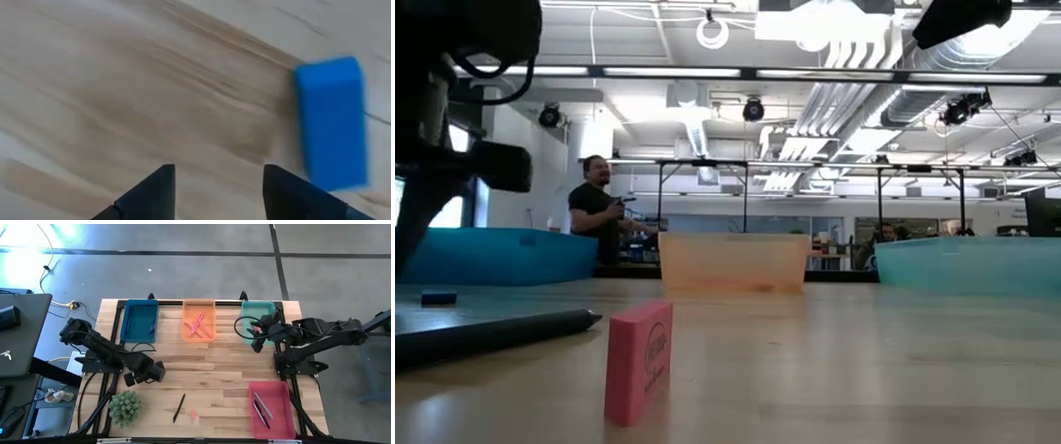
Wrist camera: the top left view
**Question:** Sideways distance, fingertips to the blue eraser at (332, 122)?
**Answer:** Right: 41 mm

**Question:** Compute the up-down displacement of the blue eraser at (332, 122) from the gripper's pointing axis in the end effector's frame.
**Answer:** Up: 15 mm

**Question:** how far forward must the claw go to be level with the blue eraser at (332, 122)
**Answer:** About 17 mm

